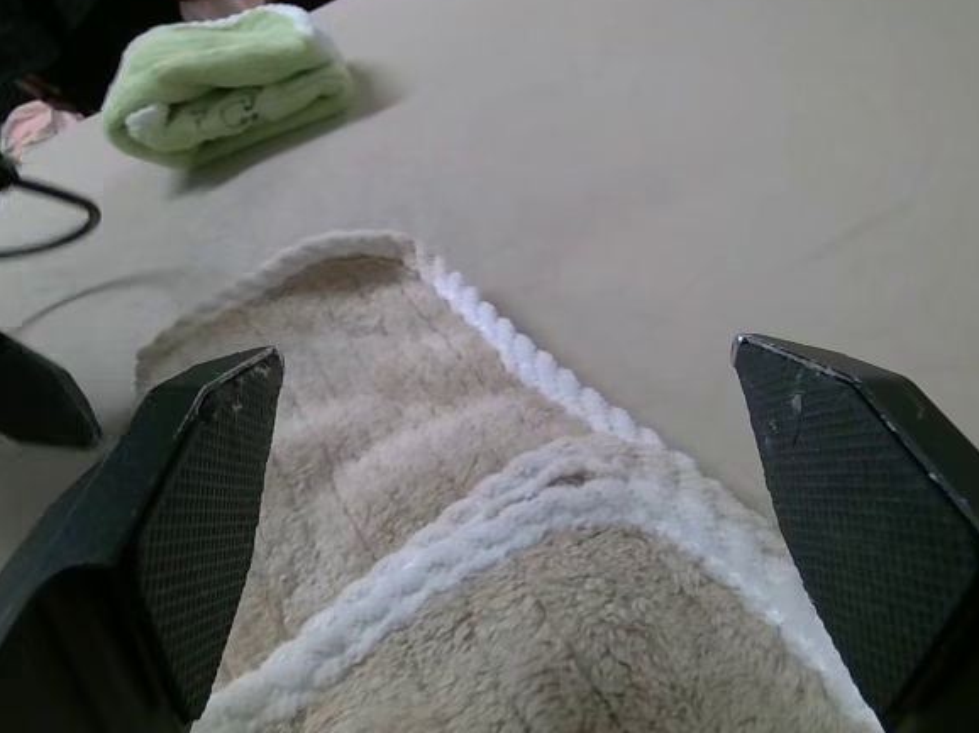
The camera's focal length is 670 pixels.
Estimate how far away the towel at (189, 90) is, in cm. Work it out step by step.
Physical size ≈ 13.9 cm
Opposite edges: (101, 124), (330, 39)
Apparent size = sqrt((330 - 101)^2 + (124 - 39)^2) = 244 px
Distance = focal length * physical size / apparent size = 670 * 13.9 / 244 = 38.2 cm
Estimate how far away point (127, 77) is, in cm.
38.9
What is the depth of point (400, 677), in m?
0.12
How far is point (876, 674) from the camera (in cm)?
6.9
